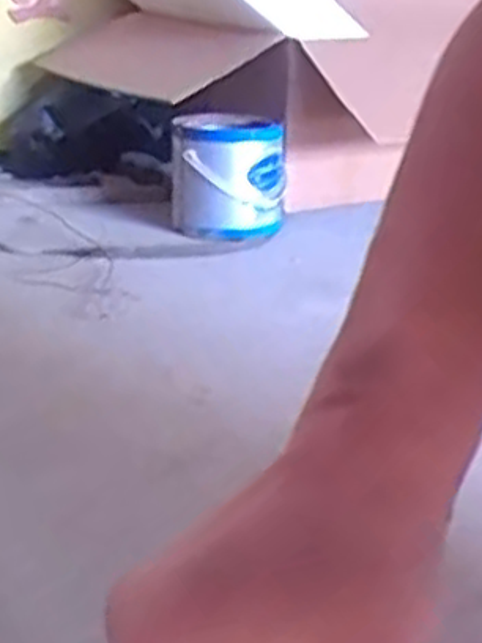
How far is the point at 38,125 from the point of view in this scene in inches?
68.62

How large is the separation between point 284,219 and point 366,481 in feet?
3.989

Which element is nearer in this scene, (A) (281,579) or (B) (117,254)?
(A) (281,579)

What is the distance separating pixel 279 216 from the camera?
4.804 ft

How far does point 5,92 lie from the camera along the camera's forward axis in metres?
1.743

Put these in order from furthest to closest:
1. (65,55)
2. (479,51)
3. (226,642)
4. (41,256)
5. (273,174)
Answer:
(65,55)
(273,174)
(41,256)
(479,51)
(226,642)

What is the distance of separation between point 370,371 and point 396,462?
0.105 ft

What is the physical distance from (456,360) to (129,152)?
1.549m

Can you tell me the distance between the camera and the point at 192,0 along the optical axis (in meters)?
1.543

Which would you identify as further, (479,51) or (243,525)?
(479,51)

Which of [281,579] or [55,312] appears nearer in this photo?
[281,579]

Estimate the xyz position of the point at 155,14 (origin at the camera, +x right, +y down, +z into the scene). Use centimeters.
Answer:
(-13.2, -47.3, 156.1)

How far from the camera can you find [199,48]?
1474 mm

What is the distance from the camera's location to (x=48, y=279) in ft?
3.978

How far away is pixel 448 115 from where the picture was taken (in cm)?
36.4

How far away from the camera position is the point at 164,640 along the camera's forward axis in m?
0.241

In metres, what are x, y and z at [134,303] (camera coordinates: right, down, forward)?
(-0.119, -0.021, 1.142)

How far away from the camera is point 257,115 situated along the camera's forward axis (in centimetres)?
150.9

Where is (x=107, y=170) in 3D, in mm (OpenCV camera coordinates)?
(-232, -263, 1778)

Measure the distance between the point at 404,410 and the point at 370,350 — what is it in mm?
27

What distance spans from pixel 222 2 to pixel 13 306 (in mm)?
655

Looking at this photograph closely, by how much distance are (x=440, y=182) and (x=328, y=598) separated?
16.4 cm

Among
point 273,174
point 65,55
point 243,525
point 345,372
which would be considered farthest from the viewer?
point 65,55
